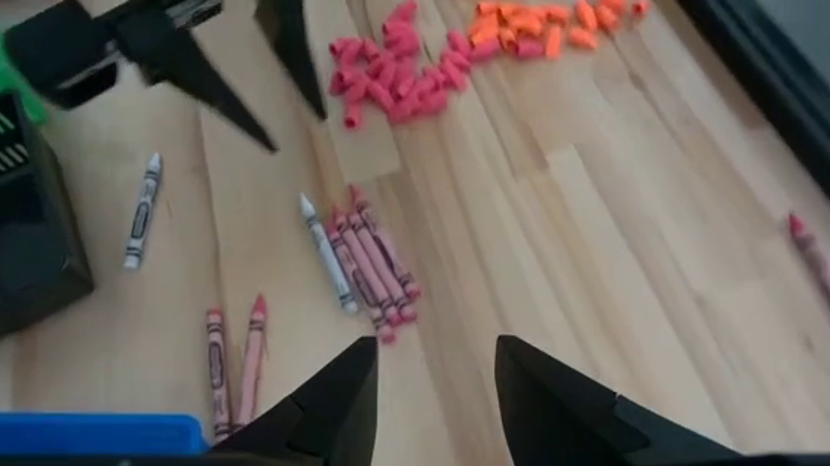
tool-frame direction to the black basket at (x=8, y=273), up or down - Down.
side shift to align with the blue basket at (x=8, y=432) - 0.200 meters to the left.
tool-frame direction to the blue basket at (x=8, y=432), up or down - Down.
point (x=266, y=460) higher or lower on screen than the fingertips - Lower.
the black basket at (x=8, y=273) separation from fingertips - 0.349 meters.
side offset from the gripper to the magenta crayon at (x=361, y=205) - 0.033 meters to the left.
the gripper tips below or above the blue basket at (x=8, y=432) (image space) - Above.
